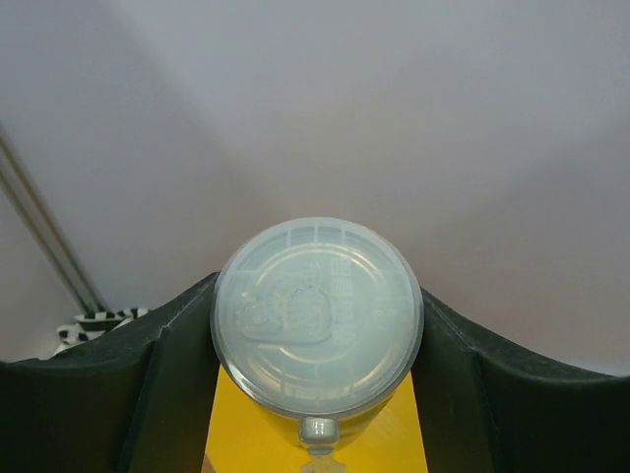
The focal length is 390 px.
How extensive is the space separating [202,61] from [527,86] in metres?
0.351

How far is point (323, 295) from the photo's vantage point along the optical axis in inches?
4.39

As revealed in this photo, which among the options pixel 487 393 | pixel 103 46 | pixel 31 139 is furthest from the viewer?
pixel 31 139

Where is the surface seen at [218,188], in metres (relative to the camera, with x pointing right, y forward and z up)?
(-0.142, 0.529, 0.071)

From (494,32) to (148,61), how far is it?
0.368m

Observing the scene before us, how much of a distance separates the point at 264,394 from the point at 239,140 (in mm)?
419

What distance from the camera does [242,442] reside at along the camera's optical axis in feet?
0.901

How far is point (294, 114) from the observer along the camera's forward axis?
1.477 ft

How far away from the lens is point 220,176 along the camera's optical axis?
0.516 m

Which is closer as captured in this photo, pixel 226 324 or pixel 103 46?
pixel 226 324

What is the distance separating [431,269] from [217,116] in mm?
371

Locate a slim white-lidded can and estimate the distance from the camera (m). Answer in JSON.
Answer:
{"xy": [317, 315], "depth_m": 0.109}

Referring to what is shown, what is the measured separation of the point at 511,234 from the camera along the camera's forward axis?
1.715 feet

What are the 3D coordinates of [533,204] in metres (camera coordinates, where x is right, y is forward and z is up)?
(0.272, 0.489, 0.046)

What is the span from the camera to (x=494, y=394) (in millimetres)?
67

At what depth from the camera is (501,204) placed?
49.5 cm

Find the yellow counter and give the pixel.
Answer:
[246,434]

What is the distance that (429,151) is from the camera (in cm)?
46.0

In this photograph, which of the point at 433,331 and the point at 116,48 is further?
the point at 116,48
